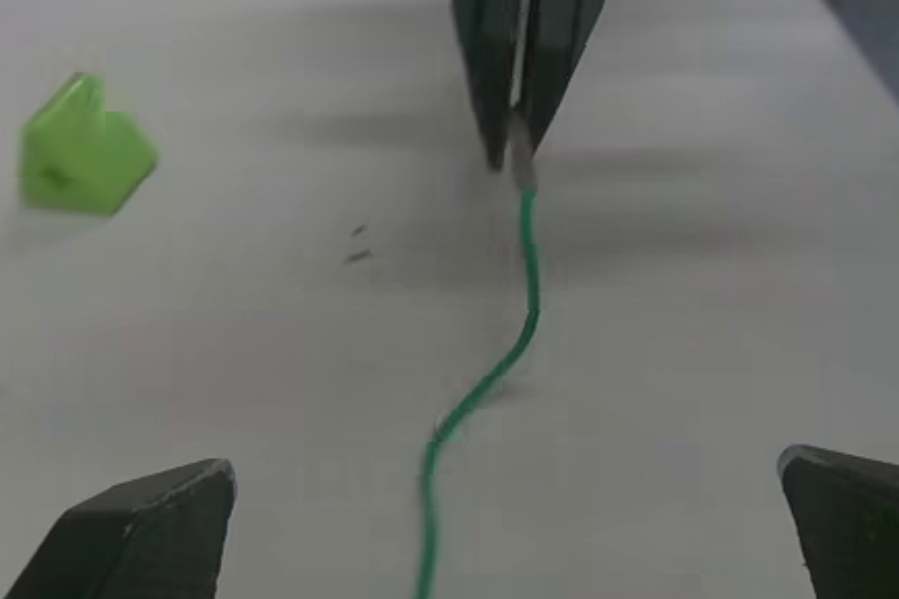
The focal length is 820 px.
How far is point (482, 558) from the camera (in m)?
0.156
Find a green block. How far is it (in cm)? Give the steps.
Position in the image: (85, 160)
Endpoints: (32, 205), (123, 115)
Span in pixels = √((123 - 32)² + (205 - 115)²) = 128 px
Physical span ≈ 3.9 cm
Distance from the camera = focal length × physical span / span in pixels = 820 × 3.9 / 128 = 25.0 cm
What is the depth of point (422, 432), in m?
0.179
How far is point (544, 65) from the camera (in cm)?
19.2
